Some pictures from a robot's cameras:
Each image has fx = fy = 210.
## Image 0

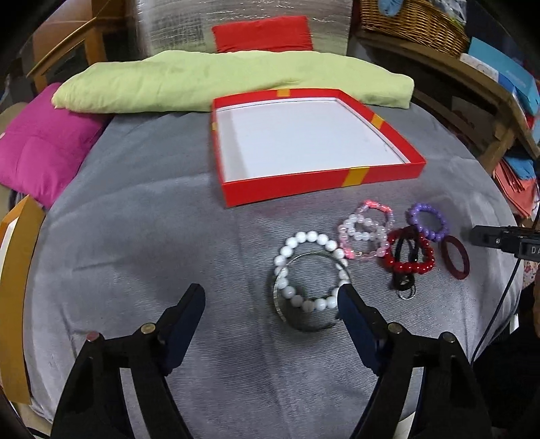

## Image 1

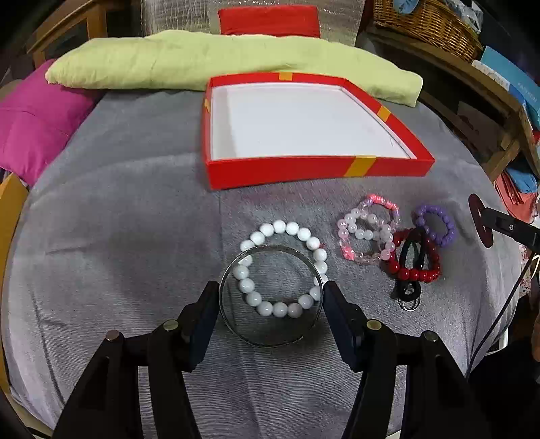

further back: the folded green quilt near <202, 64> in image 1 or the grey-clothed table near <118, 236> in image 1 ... The folded green quilt
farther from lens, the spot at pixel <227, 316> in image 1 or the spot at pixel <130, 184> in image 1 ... The spot at pixel <130, 184> in image 1
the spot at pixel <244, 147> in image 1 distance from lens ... 19.8 centimeters
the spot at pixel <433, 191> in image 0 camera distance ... 22.0 centimeters
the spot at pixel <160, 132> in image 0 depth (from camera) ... 30.5 centimeters
